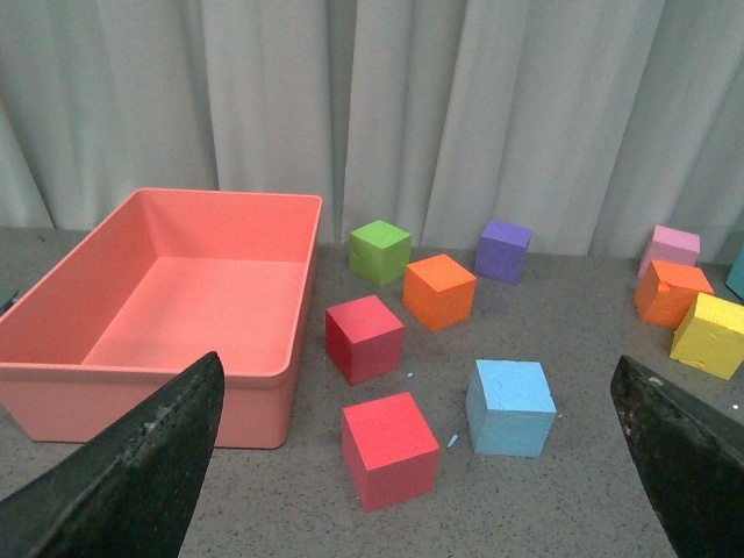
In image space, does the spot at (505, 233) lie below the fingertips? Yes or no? no
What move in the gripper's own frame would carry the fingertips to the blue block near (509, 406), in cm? 10.6 cm to the right, then 21.4 cm down, then 20.6 cm forward
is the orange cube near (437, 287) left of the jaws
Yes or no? no
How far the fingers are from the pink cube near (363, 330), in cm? 36.2 cm
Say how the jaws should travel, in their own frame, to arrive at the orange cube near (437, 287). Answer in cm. 6.7 cm to the right, then 20.3 cm down, then 38.4 cm forward
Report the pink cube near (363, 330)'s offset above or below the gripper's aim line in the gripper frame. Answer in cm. 20.3 cm down
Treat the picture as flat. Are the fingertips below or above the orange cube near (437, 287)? below
